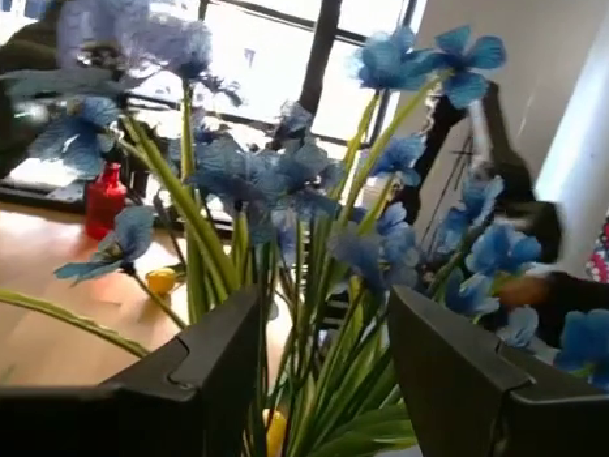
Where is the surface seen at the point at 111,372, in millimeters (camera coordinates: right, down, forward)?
(-194, 145, 414)

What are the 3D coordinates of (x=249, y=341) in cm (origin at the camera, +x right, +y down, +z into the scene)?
(-1.1, 2.3, 8.5)

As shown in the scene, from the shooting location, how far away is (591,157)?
2754 millimetres

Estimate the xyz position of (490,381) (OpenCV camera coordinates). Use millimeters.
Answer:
(27, 22, 62)

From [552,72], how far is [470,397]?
11.791ft

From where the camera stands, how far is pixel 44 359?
1.332ft

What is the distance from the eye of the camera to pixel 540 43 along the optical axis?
3.003 metres

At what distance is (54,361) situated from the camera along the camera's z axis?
409 millimetres

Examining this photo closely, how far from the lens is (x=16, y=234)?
639mm

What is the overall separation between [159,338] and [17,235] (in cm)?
33.4

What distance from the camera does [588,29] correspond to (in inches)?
113.52

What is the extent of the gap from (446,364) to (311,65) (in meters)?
0.777

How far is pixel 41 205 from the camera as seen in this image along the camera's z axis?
76.3 cm

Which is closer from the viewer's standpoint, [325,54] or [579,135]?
[325,54]

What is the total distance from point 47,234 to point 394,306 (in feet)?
2.350

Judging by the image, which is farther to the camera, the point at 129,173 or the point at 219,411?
the point at 129,173

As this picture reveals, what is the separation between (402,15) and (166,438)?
380.2cm

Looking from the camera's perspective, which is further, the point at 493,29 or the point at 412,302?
the point at 493,29

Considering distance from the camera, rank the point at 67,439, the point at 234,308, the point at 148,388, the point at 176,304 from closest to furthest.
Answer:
the point at 67,439 → the point at 148,388 → the point at 234,308 → the point at 176,304

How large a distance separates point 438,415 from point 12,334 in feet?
1.600

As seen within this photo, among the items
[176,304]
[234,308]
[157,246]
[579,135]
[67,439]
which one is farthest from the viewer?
[579,135]

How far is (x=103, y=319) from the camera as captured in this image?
1.624ft

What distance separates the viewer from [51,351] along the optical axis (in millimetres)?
420
